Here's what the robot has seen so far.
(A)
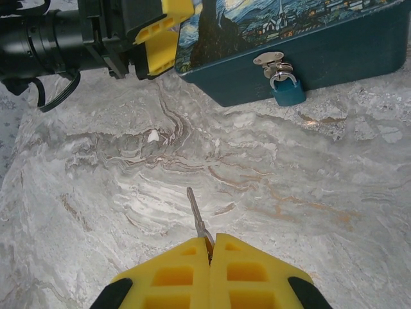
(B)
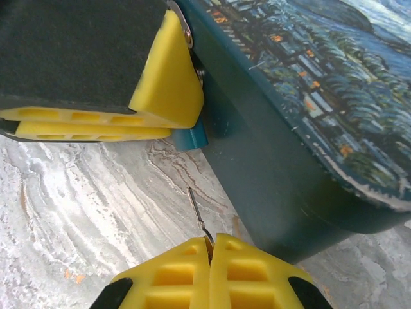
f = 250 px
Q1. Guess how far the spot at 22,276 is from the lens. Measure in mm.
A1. 131 mm

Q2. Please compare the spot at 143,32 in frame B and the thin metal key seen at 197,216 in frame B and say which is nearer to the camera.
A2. the spot at 143,32 in frame B

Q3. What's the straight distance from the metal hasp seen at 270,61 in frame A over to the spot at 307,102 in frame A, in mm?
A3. 61 mm

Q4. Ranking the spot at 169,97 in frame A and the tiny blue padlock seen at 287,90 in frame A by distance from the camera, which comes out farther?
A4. the spot at 169,97 in frame A

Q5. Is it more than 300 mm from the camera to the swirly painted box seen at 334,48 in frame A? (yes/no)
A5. no

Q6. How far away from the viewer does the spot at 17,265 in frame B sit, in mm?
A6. 134 mm

